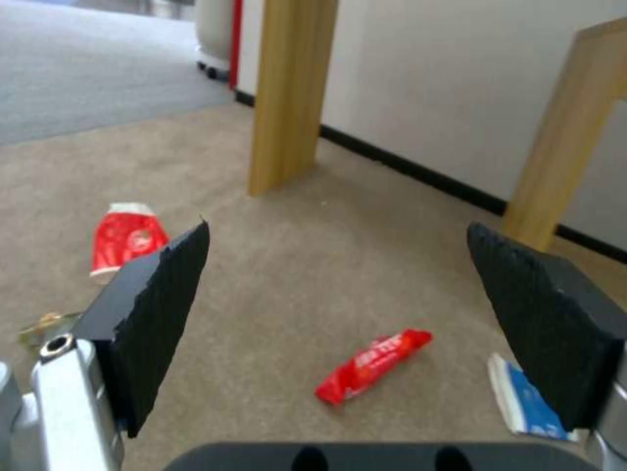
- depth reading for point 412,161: 1321 millimetres
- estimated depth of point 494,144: 1178 millimetres
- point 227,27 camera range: 1786 millimetres
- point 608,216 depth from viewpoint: 1076 millimetres
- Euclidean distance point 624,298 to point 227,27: 1888 millimetres
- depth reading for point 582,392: 73 millimetres
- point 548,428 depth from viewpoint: 503 millimetres
